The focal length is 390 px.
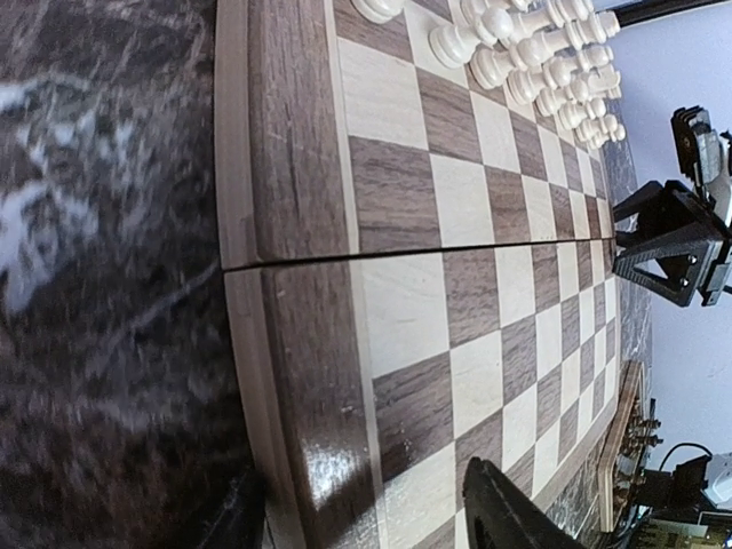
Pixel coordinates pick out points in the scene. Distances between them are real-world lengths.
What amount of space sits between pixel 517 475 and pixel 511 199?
120 mm

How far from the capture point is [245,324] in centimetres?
8.6

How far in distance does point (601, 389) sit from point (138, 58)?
323mm

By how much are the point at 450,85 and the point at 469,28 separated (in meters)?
0.025

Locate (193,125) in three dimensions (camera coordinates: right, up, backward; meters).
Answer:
(-0.042, 0.039, -0.090)

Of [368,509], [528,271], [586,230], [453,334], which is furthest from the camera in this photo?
[586,230]

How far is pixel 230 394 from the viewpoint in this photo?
0.094m

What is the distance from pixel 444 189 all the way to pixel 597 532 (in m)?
0.509

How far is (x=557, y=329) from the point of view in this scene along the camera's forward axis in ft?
0.589

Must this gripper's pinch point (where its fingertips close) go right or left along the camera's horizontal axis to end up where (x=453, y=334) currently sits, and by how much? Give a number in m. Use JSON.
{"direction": "right", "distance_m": 0.028}

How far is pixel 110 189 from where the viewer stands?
77 millimetres

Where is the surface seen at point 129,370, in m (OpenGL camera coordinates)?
(-0.052, -0.022, -0.078)

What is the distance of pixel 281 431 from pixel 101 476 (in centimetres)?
4.7

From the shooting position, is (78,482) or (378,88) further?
(378,88)

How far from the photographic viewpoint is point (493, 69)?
13.9cm

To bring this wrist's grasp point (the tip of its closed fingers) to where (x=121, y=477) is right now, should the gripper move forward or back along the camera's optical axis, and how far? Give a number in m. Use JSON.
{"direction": "back", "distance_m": 0.019}

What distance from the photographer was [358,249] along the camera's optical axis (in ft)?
0.311

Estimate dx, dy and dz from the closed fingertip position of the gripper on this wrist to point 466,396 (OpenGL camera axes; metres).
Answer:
(0.034, 0.014, -0.030)

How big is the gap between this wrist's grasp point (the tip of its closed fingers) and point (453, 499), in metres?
0.044

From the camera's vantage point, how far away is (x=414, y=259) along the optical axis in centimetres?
10.8

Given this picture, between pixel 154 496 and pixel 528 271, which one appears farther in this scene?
pixel 528 271

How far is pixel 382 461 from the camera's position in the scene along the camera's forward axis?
0.096 meters

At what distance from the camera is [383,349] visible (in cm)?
9.8

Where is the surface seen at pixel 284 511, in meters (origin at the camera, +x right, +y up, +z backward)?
(-0.017, -0.057, -0.083)

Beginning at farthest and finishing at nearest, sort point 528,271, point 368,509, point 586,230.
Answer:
1. point 586,230
2. point 528,271
3. point 368,509

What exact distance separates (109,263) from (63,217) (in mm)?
15
